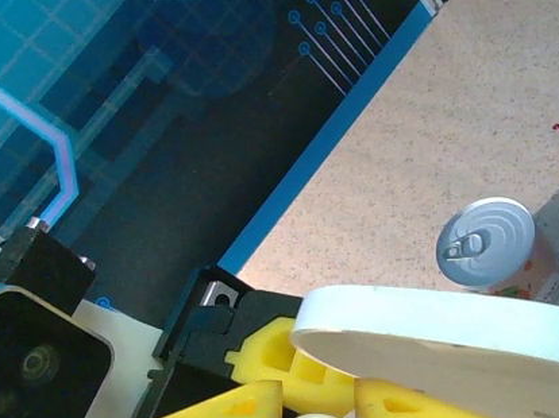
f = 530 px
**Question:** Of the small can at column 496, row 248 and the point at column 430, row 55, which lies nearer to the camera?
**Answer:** the small can at column 496, row 248

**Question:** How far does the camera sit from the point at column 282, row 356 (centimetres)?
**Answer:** 13.8 centimetres

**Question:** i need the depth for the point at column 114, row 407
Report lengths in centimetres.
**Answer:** 15.1 centimetres

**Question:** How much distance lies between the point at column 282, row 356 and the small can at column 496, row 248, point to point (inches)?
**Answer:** 10.7 inches

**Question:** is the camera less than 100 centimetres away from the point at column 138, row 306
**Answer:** yep

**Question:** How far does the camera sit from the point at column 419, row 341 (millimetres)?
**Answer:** 76 millimetres

